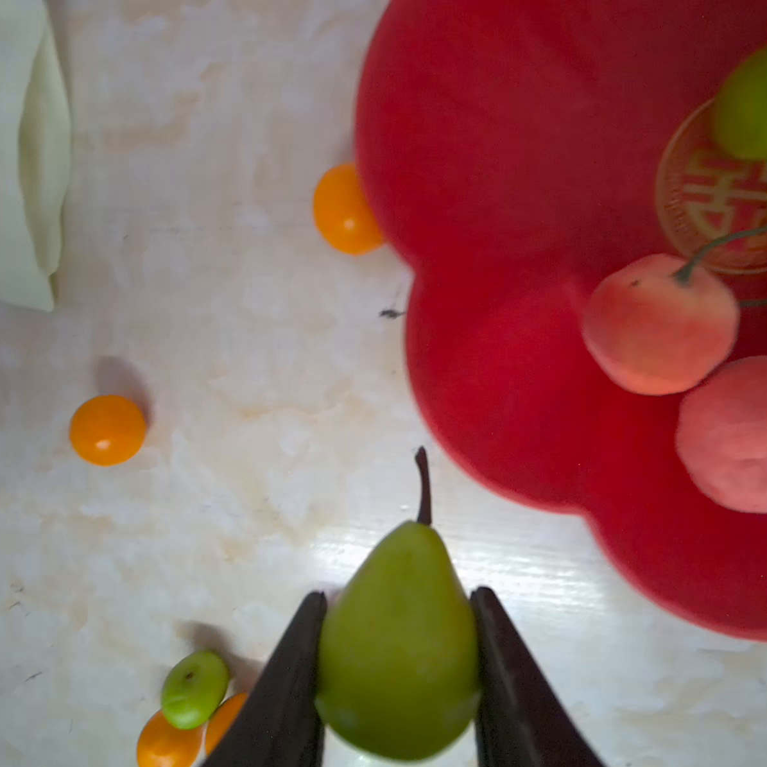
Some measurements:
Does the orange ball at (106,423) appear somewhere other than right of the photo's centre? -> Yes.
If the orange ball slid a bit leftward in the camera's view, would the room between it and the gripper become smaller or larger? -> Larger.
Which side of the fruit bowl at (525,105) do I nudge, right or left, so it ends up closer to the middle of the image? -> Right.
The fruit bowl at (525,105) never gets reached by a sideways scan starting at the image centre if the scan goes which way, right or left? -> Left.
